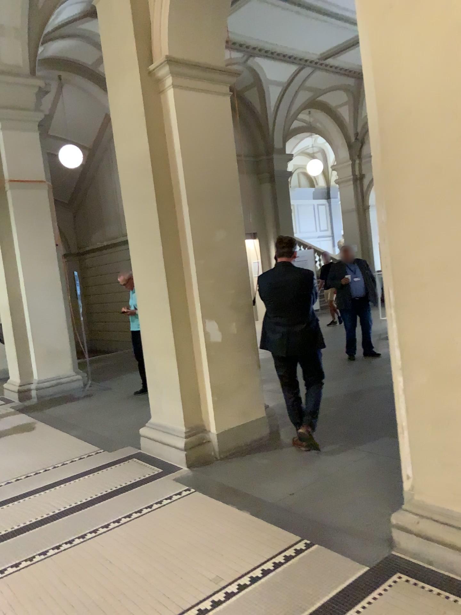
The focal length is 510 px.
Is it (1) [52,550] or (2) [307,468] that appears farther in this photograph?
(2) [307,468]

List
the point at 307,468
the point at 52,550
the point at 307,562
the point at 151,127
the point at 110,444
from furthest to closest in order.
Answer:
the point at 110,444 → the point at 151,127 → the point at 307,468 → the point at 52,550 → the point at 307,562

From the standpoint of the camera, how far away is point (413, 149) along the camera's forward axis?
234cm

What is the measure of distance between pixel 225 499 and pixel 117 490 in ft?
2.91

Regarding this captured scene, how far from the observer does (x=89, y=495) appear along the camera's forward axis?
12.3 ft

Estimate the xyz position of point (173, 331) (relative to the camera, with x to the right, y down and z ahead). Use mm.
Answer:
(-481, 212, 4207)

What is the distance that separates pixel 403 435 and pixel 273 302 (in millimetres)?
1702

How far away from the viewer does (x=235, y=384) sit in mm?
4410

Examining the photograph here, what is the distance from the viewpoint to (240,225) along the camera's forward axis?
14.7ft

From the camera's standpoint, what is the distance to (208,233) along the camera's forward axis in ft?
14.0

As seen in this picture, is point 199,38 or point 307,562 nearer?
point 307,562

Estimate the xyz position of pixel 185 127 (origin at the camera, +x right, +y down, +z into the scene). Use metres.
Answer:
(-0.38, -1.44, 4.14)

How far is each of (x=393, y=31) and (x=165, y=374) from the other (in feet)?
9.83

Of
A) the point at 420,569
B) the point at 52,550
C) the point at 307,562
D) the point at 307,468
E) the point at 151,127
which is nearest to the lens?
the point at 420,569

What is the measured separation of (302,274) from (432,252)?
1793mm

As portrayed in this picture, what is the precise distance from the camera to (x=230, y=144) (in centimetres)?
438

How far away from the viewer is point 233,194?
14.5 feet

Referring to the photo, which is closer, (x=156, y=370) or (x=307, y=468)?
(x=307, y=468)

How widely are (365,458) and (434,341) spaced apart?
5.87 feet

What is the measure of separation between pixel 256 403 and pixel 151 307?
1.26m

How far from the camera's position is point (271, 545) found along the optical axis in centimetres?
280

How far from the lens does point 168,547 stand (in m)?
2.89

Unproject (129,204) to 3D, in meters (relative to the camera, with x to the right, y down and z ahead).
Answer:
(-0.88, -0.87, 4.41)
